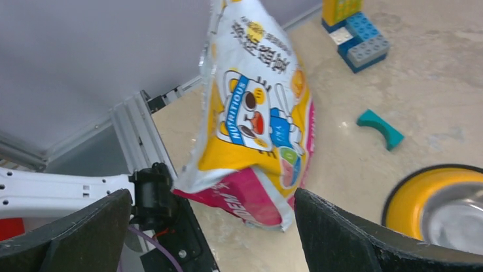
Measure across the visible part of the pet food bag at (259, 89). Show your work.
Physical span ≈ 27.0 cm
Edge pixels: (233, 213), (274, 20)
Span in pixels = √((274 − 233)² + (213 − 20)²) = 197 px
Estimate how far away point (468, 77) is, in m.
0.483
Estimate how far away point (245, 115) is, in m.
0.360
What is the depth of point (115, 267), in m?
0.128
